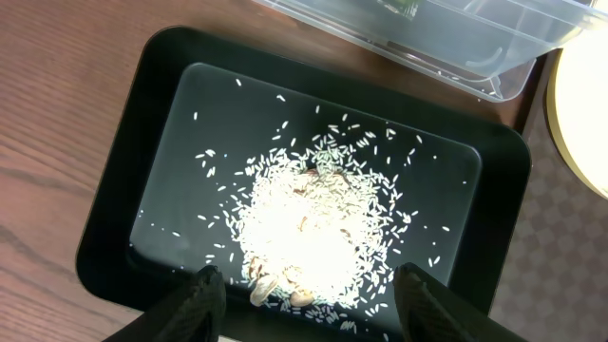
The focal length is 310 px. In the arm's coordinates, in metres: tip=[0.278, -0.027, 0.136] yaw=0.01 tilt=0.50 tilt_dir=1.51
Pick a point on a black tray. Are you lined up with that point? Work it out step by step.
Black tray: at (142, 123)
Spot straight below the gripper: (296, 224)
Offset right in the picture ≈ -0.110 m
Offset up in the picture ≈ 0.072 m
Picture right, in the arm's axes = (cos(yaw), sin(yaw)) = (cos(0.01), sin(0.01)) = (1.000, 0.010)
Picture up, in the arm's axes = (-sin(yaw), cos(yaw)) = (-0.010, 1.000)
Move = offset right × picture right + offset up × picture up = -0.110 × (1.000, 0.010) + 0.072 × (-0.010, 1.000) = (-0.111, 0.071) m
New position = tip + move = (0.278, -0.027) + (-0.111, 0.071) = (0.167, 0.044) m
Distance to move = √((-0.111)² + 0.071²) = 0.132 m
Lined up (within 0.02 m)? 0.132 ≥ 0.02, so no
